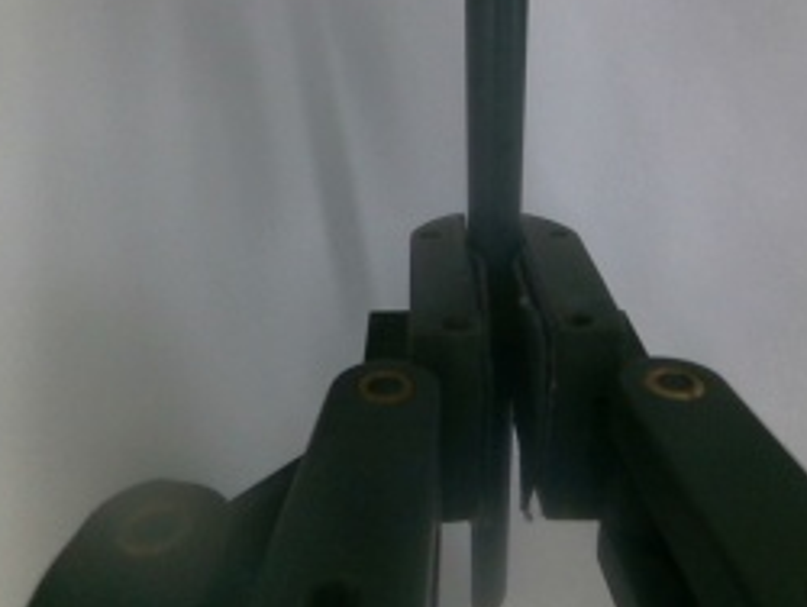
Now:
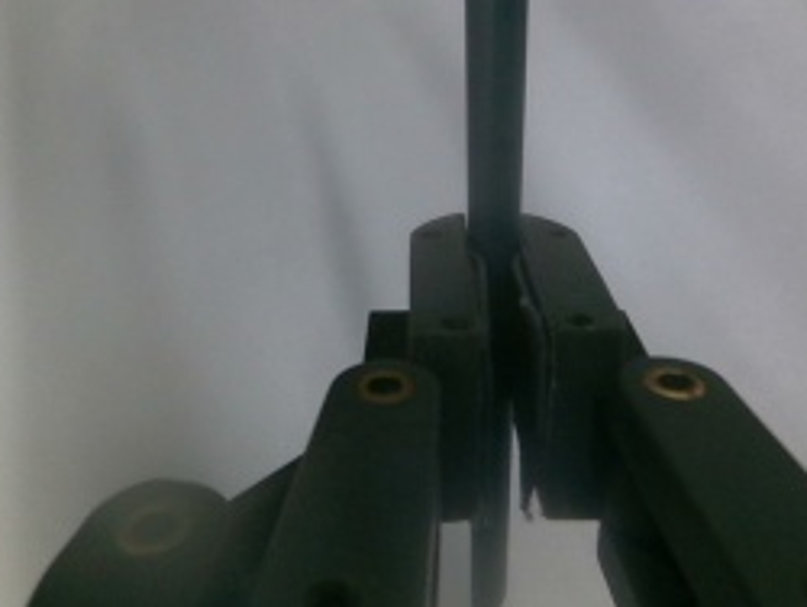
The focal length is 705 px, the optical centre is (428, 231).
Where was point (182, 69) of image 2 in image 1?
out of view
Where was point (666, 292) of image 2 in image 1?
[700, 230]
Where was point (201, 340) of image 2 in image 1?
[206, 195]
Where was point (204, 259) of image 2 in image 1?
[218, 108]
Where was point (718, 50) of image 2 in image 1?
out of view
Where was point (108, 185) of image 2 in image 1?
[117, 5]
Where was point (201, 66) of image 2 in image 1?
out of view
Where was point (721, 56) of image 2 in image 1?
out of view
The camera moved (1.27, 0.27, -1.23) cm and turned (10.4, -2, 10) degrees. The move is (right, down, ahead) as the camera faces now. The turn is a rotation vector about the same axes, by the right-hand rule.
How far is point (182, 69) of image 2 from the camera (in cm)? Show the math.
In image 1: out of view, so can't triangulate
Depth by eye ≈ 23.6 cm
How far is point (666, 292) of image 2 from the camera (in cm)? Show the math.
In image 1: (700, 230)
Lens distortion: small
Without the rotation = (700, 230) rotated by (-10.4, 2, -10) degrees = (738, 309)
Parallax in x = 738 - 666 = 72 px
Pixels from centre = 738 - 428 = 310 px
Depth = (focal length * move right - pixels from centre * move ahead) / parallax = (705 * 1.27 - 310 * (-1.23)) / 72 = (895.35 - (-381.3)) / 72 = 1276.65 / 72 = 17.7 cm
